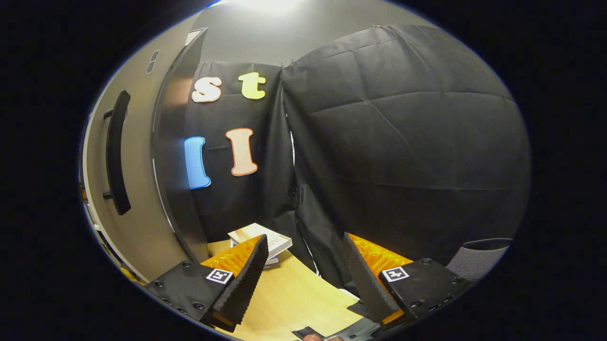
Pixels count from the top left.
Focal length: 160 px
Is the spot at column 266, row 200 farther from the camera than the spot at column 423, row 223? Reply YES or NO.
YES
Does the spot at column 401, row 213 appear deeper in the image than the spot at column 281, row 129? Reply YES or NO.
NO
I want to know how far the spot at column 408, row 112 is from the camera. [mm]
The spot at column 408, row 112 sits about 384 millimetres away.
